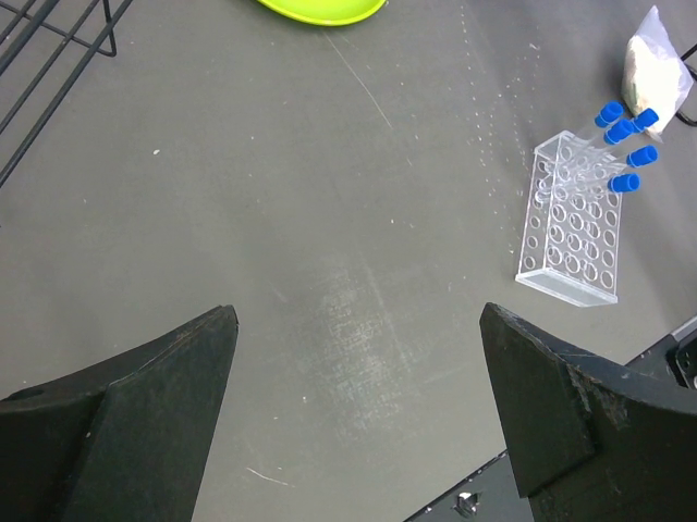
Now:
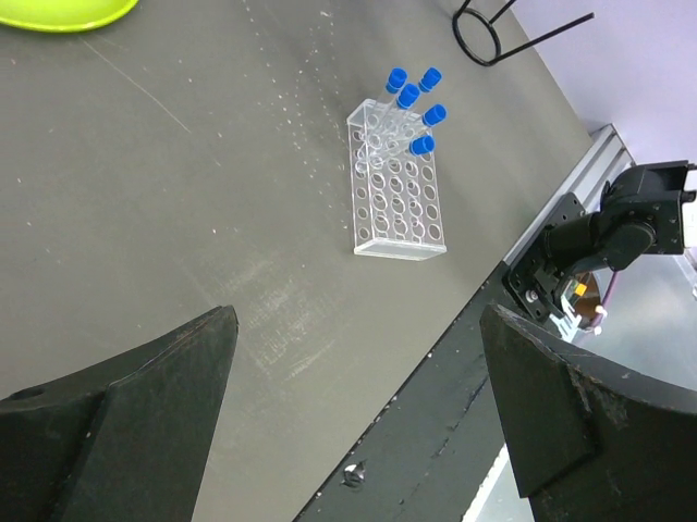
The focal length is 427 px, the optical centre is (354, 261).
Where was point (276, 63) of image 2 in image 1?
[479, 83]
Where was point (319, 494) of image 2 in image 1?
[429, 509]
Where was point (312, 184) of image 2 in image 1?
[488, 202]
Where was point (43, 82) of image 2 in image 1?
[289, 63]
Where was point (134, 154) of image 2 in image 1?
[342, 137]
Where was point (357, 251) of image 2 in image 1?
[519, 278]
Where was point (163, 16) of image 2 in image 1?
[392, 26]
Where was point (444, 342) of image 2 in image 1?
hidden
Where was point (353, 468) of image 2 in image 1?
[467, 496]
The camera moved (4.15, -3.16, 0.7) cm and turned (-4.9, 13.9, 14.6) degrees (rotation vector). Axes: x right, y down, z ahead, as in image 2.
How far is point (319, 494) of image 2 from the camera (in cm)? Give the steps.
Match in image 1: (429, 509)
Lens distortion: small
Without the rotation = (429, 509) rotated by (4.9, -13.9, -14.6) degrees = (376, 445)
Parallax in x = 376 - 319 = 57 px
Pixels from centre = 376 - 354 = 22 px
Depth = (focal length * move right - pixels from centre * move ahead) / parallax = (427 * 4.15 - 22 * 0.7) / 57 = (1772.05 - 15.4) / 57 = 1756.65 / 57 = 30.8 cm
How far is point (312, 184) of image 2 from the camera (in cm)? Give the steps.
Match in image 1: (488, 202)
Lens distortion: small
Without the rotation = (488, 202) rotated by (4.9, -13.9, -14.6) degrees = (360, 149)
Parallax in x = 360 - 312 = 48 px
Pixels from centre = 360 - 354 = 6 px
Depth = (focal length * move right - pixels from centre * move ahead) / parallax = (427 * 4.15 - 6 * 0.7) / 48 = (1772.05 - 4.2) / 48 = 1767.85 / 48 = 36.8 cm
